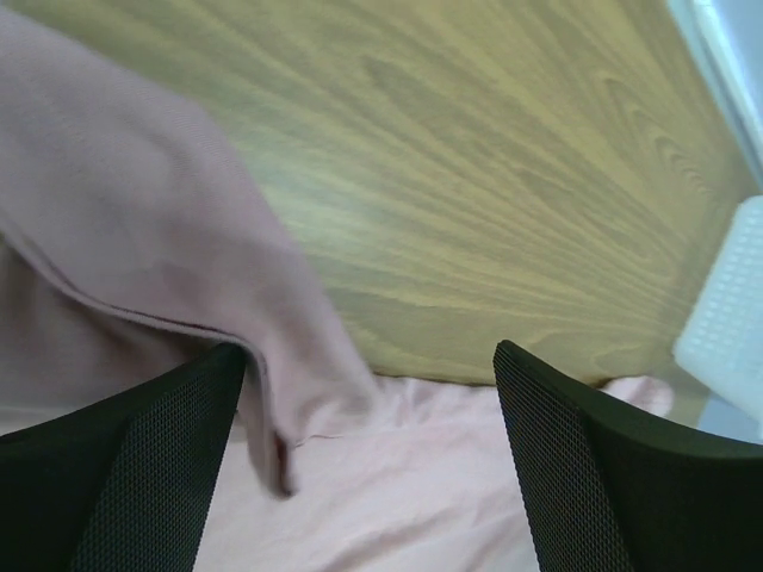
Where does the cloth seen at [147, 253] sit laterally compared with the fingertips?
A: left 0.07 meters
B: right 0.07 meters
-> A: left 0.07 meters
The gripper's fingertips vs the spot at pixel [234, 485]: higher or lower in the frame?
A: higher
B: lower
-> A: higher
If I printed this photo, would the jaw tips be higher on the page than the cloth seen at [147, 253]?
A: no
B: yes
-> A: no
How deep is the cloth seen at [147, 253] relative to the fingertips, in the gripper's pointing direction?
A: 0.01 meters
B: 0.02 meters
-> B: 0.02 meters
